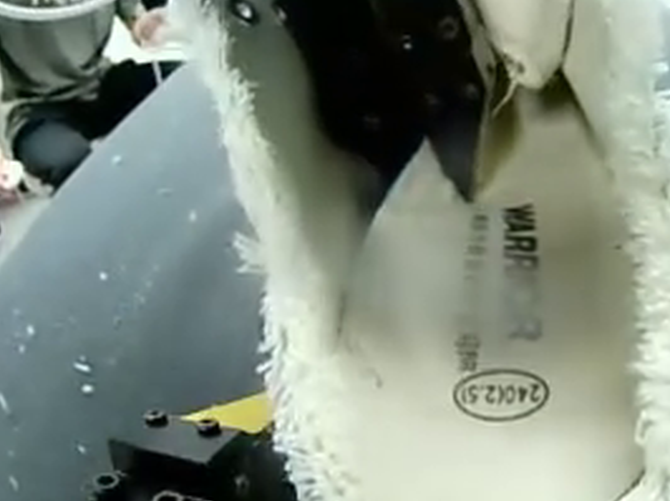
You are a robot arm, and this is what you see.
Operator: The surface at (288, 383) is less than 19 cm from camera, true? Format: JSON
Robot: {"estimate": true}
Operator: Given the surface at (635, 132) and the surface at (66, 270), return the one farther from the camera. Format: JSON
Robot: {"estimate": "surface at (66, 270)"}
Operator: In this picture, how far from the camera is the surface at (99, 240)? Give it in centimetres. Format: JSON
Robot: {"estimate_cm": 21.4}
